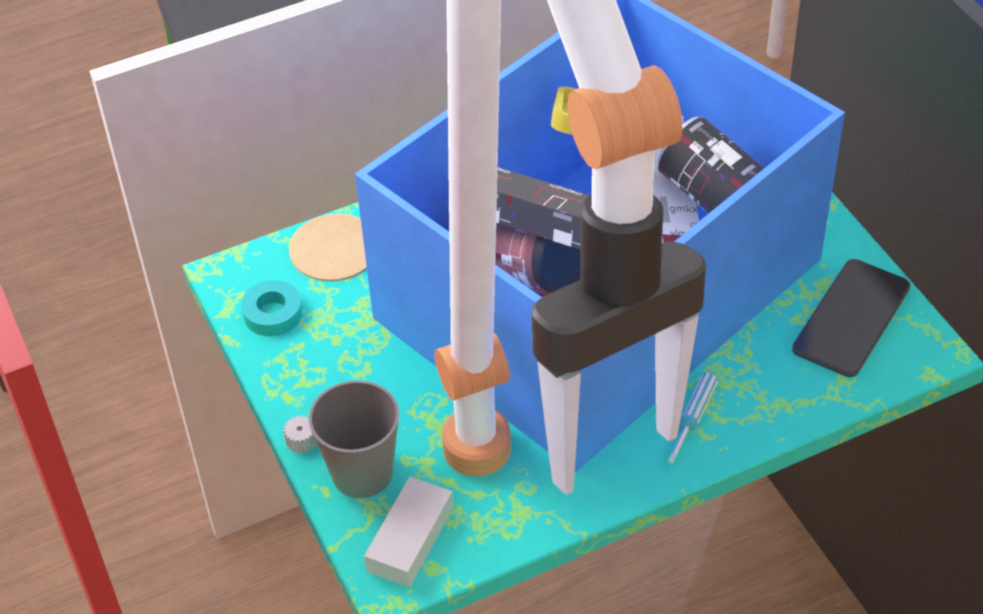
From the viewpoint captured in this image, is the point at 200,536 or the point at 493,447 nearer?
the point at 493,447

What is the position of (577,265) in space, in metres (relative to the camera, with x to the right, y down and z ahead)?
(0.089, -0.043, 1.810)

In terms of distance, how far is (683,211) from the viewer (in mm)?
1876

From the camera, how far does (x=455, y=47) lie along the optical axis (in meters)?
1.310

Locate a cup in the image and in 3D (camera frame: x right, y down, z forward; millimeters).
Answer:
(355,428), at (-137, 123, 1773)

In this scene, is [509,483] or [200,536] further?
[200,536]

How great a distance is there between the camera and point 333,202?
234.7 centimetres

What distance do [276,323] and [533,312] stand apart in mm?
736

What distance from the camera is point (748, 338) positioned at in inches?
73.92

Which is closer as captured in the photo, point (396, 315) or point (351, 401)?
point (351, 401)

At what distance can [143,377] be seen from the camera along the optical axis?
116.77 inches

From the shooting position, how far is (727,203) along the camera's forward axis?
5.593ft

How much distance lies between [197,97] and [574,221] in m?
0.611

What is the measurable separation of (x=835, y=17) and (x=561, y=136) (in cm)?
37.9

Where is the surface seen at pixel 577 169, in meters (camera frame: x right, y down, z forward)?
(0.100, -0.161, 2.049)

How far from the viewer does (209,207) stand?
7.388ft

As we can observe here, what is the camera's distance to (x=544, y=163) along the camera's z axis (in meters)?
1.988

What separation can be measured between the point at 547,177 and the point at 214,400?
2.427 feet
